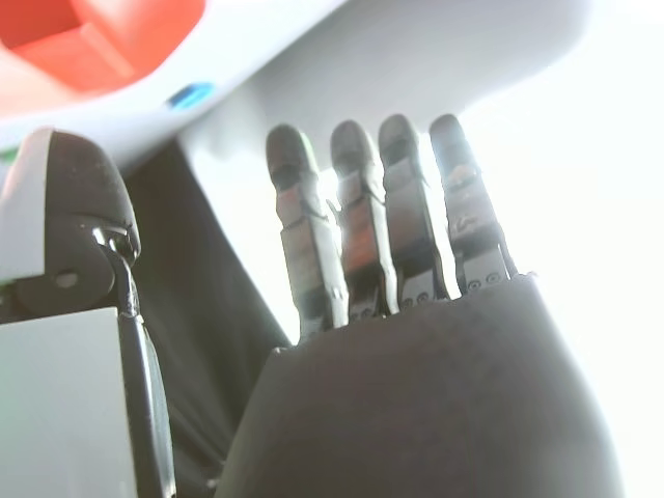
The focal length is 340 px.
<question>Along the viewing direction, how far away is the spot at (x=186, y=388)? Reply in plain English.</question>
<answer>The estimated depth of the spot at (x=186, y=388) from the camera is 29.4 in.</answer>
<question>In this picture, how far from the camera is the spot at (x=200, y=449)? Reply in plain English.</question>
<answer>The distance from the camera to the spot at (x=200, y=449) comes out to 29.8 in.</answer>
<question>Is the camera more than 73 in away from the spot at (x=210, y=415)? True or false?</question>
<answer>false</answer>
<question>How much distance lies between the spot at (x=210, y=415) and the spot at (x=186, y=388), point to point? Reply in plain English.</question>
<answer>Measured in 3D, the distance from the spot at (x=210, y=415) to the spot at (x=186, y=388) is 3.2 in.</answer>
